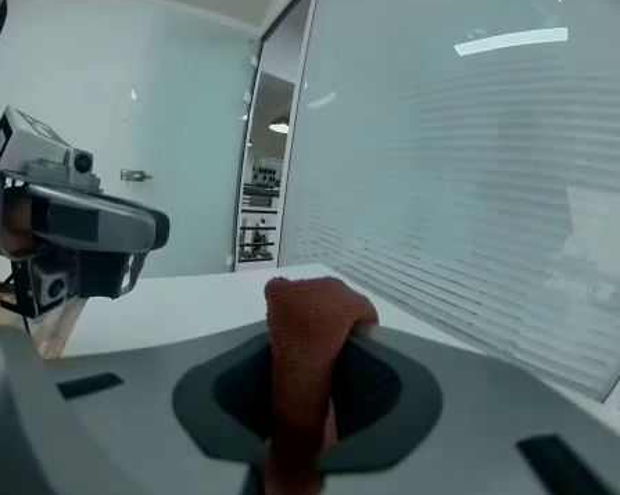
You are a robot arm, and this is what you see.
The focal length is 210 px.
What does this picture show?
A gripper holds a reddish-brown cloth above a white surface, with another gripper device at the left and frosted glass panels behind.
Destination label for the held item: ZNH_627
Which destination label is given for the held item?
The held item's destination label is ZNH_627.
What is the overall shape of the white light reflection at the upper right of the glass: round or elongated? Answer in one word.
Elongated
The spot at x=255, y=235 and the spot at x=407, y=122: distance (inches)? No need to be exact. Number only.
92
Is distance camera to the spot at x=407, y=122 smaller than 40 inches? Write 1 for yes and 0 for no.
1
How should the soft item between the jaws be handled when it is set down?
Lower it gently onto the white surface before opening the jaws, so it doesn't drop in a heap.
